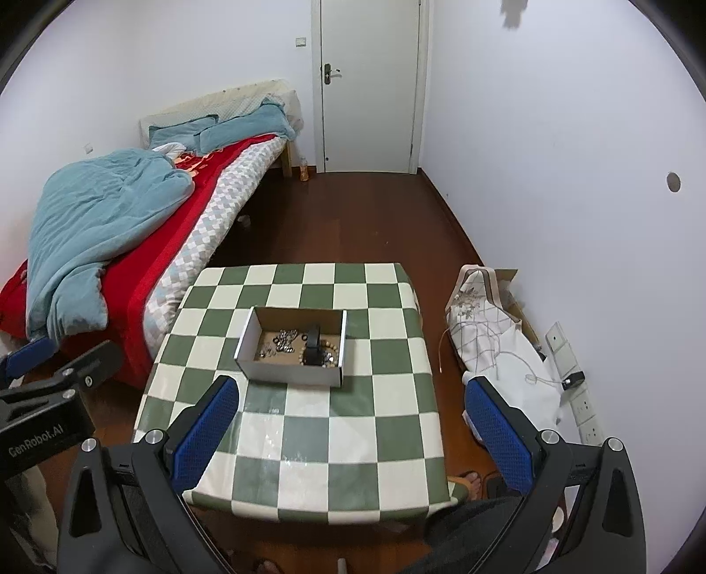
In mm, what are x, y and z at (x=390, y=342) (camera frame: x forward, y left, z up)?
(535, -77, -85)

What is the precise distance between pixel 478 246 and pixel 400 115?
1469 millimetres

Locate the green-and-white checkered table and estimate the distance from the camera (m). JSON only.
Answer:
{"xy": [308, 423], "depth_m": 0.418}

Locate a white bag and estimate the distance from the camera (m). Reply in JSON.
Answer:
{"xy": [490, 336], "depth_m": 0.836}

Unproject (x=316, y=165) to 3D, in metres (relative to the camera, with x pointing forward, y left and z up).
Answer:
(2.309, 0.329, 1.253)

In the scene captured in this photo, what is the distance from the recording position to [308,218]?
174.9 centimetres

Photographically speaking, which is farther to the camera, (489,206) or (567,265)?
(489,206)

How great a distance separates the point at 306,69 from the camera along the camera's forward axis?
1.615 m

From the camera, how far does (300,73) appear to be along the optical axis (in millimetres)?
1640

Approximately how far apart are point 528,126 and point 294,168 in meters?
2.078

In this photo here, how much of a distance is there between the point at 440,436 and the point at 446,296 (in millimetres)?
959

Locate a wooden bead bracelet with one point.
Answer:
(332, 356)

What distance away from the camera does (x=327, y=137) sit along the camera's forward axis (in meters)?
2.106

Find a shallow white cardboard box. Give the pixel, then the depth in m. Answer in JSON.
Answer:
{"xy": [290, 372], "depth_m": 0.439}

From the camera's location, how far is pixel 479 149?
1180 millimetres

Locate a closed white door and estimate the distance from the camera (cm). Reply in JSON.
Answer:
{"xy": [371, 83], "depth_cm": 173.6}

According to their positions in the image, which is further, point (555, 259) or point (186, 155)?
point (186, 155)

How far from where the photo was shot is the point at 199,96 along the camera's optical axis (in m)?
1.633

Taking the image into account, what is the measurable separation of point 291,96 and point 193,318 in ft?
6.833

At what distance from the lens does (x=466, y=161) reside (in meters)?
1.373

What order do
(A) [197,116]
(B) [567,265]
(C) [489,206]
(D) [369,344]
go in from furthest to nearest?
(A) [197,116] → (C) [489,206] → (B) [567,265] → (D) [369,344]

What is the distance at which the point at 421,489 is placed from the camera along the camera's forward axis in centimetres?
33.7

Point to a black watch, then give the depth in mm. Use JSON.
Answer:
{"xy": [313, 346], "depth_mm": 469}
